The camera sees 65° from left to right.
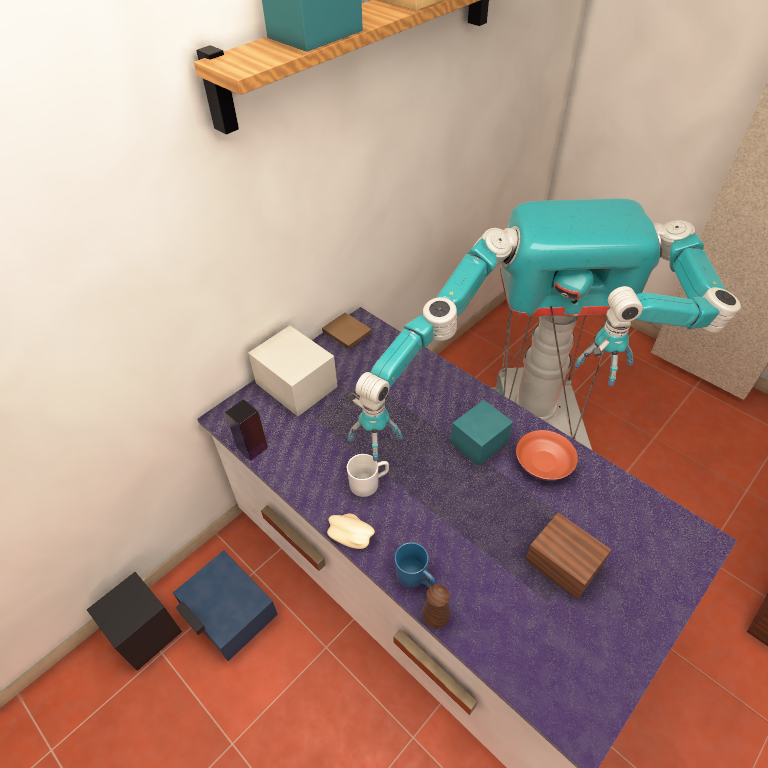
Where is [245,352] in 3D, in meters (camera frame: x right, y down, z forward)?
(-0.457, -0.104, 1.995)

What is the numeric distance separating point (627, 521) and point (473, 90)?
1.57 metres

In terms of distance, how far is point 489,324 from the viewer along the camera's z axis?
3176 mm

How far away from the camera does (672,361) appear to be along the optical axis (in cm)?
288.4

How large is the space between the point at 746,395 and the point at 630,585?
5.157 ft

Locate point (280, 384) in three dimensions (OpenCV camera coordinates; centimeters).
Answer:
(-33.0, 0.2, 192.8)

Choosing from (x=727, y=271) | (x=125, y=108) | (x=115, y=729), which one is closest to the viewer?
(x=125, y=108)

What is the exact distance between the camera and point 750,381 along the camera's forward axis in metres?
2.66

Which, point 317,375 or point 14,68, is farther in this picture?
point 317,375

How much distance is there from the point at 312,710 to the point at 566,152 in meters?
2.58

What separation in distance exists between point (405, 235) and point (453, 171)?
316 millimetres

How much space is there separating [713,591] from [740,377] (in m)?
1.00

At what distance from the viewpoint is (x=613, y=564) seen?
161.5 cm

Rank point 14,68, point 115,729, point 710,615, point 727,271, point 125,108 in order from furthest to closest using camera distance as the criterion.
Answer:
point 727,271 > point 710,615 > point 115,729 > point 125,108 > point 14,68

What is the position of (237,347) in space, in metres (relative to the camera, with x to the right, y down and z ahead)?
(-0.474, -0.118, 1.955)

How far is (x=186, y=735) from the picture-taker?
191.1 cm

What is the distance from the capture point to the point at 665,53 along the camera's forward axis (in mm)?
2339

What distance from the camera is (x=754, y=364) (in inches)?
102.33

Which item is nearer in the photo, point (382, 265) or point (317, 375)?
point (317, 375)

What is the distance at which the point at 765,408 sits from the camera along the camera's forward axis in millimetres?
2758

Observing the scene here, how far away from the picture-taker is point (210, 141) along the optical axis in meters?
1.51

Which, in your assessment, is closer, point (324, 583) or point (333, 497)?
point (333, 497)

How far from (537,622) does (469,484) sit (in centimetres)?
42.8
